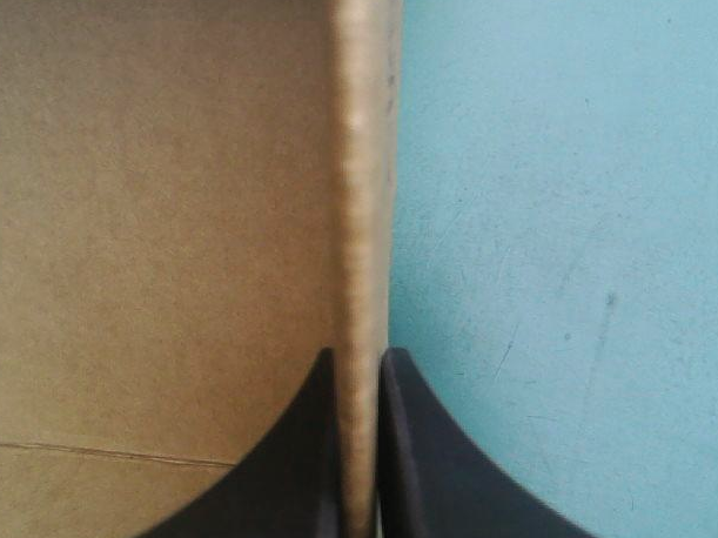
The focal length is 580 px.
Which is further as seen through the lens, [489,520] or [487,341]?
[487,341]

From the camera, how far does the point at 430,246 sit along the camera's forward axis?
0.41 metres

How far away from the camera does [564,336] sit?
38.3 centimetres

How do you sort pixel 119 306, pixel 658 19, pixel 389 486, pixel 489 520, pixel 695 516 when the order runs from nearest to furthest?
pixel 489 520
pixel 389 486
pixel 119 306
pixel 695 516
pixel 658 19

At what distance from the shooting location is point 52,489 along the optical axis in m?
0.22

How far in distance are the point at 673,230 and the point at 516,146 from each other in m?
0.12

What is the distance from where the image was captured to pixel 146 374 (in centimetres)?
20.6

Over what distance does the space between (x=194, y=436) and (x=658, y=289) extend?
1.011ft

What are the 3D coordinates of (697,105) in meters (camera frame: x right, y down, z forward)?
(0.236, -0.115, 0.404)

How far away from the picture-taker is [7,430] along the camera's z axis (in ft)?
0.72

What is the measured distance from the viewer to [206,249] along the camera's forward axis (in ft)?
0.62

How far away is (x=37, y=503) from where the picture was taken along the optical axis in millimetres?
223

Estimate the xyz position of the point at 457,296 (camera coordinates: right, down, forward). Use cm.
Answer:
(6.7, 1.9, 39.8)

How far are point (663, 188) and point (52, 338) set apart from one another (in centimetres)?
37.4

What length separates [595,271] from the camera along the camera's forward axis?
389 millimetres

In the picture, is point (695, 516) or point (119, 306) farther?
point (695, 516)

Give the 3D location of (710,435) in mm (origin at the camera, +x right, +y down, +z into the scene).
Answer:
(212, 100, 359)

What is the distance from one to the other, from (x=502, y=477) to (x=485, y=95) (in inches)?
15.38

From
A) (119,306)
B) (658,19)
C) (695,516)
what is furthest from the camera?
(658,19)

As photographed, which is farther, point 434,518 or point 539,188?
point 539,188

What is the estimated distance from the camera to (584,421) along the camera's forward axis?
0.37 metres

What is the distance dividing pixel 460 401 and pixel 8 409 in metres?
0.26

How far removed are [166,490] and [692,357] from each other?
318mm
